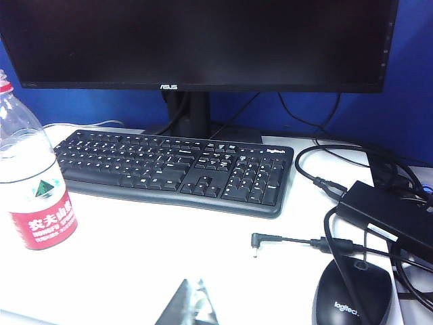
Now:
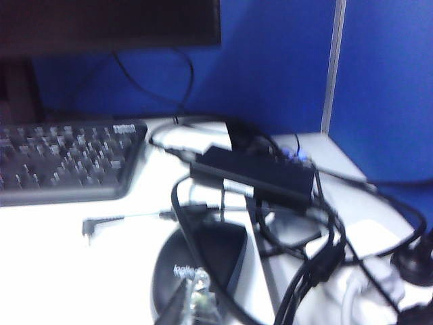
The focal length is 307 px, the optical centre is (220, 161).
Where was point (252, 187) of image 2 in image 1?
[396, 237]
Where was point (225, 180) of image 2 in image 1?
[370, 224]
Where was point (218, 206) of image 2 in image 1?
[362, 245]
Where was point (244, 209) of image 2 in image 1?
[386, 254]
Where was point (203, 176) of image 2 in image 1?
[348, 215]
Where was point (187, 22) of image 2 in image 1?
[353, 74]
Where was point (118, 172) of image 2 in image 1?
[274, 196]
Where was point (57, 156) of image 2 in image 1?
[226, 172]
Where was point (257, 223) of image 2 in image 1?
[394, 266]
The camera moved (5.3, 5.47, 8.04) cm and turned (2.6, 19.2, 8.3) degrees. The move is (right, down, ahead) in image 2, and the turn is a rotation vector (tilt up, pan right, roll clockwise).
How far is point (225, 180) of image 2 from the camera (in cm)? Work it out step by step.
Same point in image 1: (370, 224)
Lens distortion: small
Corrected for the turn = (370, 224) rotated by (-2.6, -19.2, -8.3) degrees = (265, 218)
Shift in x = 265 - 225 = 40 px
Pixels from centre = 265 - 220 = 45 px
Depth = (focal length * move right - pixels from centre * move ahead) / shift = (307 * 5.3 - 45 * 8.04) / 40 = (1627.1 - 361.8) / 40 = 1265.3 / 40 = 31.6 cm
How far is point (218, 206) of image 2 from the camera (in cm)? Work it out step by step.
Same point in image 1: (362, 245)
Lens distortion: small
Corrected for the turn = (362, 245) rotated by (-2.6, -19.2, -8.3) degrees = (262, 239)
Shift in x = 262 - 218 = 44 px
Pixels from centre = 262 - 220 = 42 px
Depth = (focal length * move right - pixels from centre * move ahead) / shift = (307 * 5.3 - 42 * 8.04) / 44 = (1627.1 - 337.68) / 44 = 1289.42 / 44 = 29.3 cm
